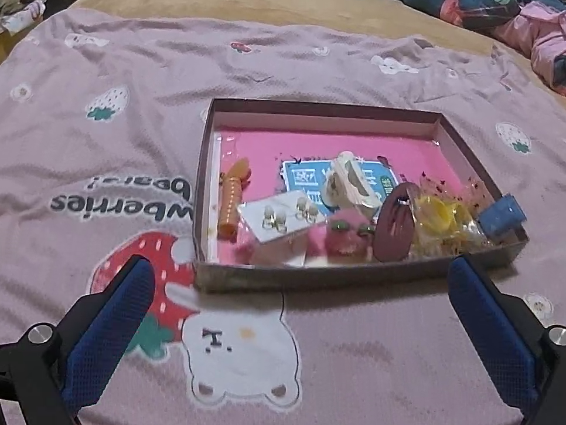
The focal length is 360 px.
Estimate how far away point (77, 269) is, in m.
0.241
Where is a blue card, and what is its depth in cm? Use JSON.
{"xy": [305, 176], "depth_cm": 37.5}
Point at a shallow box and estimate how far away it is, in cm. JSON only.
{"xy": [329, 276], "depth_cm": 25.5}
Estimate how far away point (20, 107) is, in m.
0.370
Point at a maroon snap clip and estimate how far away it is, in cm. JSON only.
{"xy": [396, 227], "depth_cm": 29.3}
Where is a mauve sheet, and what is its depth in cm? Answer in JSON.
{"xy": [6, 162], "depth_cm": 29.9}
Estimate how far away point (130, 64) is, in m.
0.503
